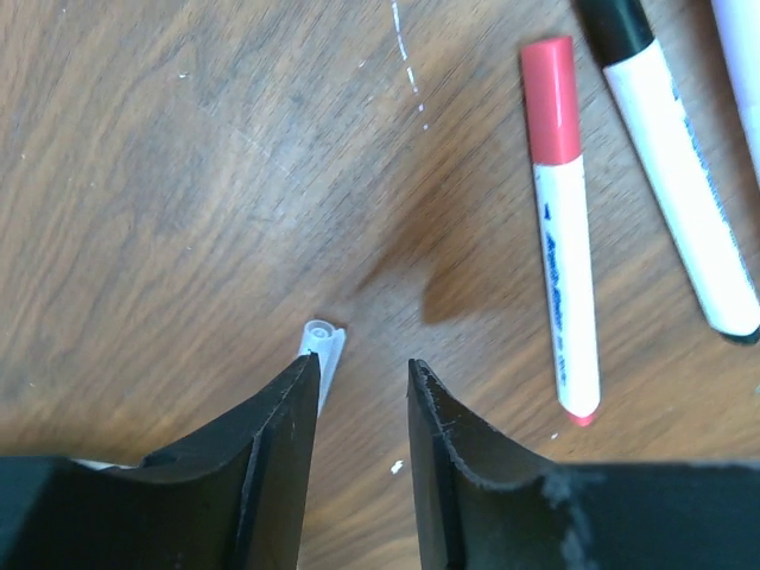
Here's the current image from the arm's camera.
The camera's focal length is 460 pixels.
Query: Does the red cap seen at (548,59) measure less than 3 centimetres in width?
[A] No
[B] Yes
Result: B
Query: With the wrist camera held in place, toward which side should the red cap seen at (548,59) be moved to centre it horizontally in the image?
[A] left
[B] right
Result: A
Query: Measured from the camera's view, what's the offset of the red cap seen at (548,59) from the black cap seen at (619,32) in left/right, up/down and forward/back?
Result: 1.5 centimetres to the left; 0.4 centimetres down; 0.5 centimetres forward.
